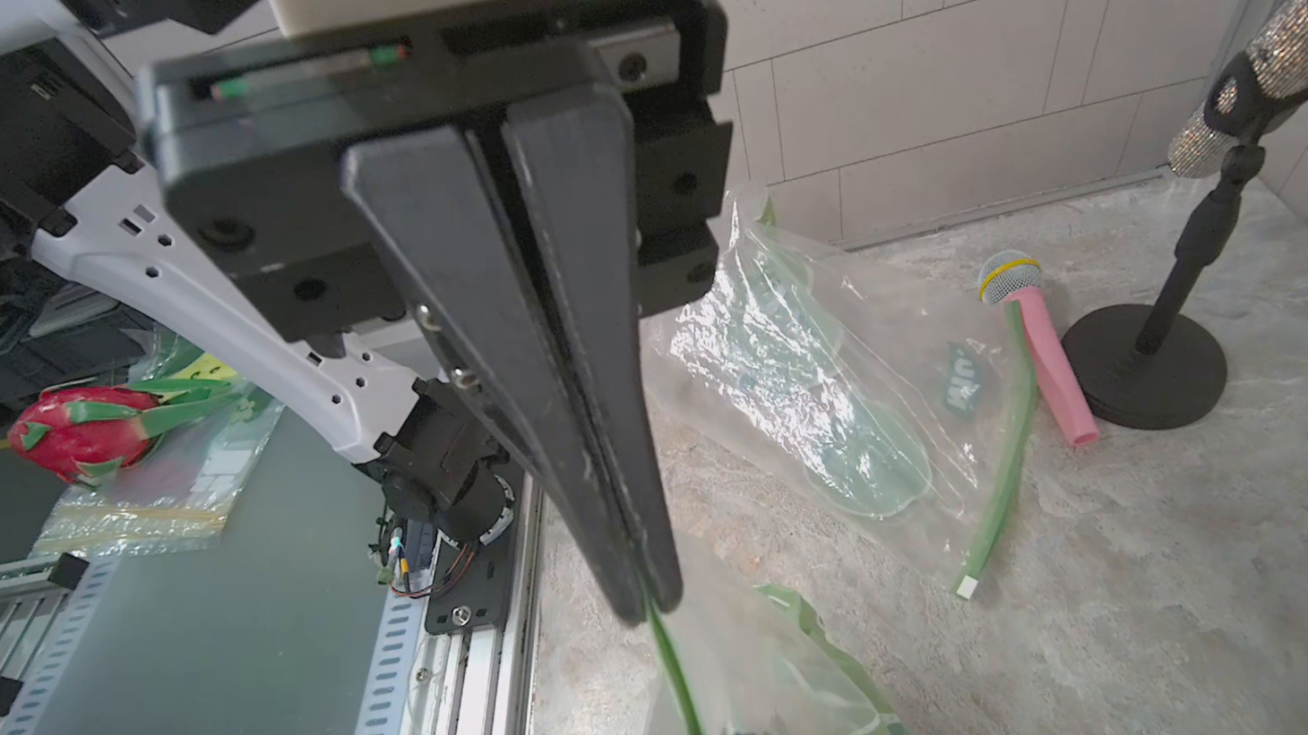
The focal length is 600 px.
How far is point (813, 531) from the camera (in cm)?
49.0
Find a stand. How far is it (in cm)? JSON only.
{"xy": [1149, 363], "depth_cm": 48.4}
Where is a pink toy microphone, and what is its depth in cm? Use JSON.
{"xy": [1011, 277], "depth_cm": 52.5}
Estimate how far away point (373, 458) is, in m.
0.424
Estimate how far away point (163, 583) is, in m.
0.617
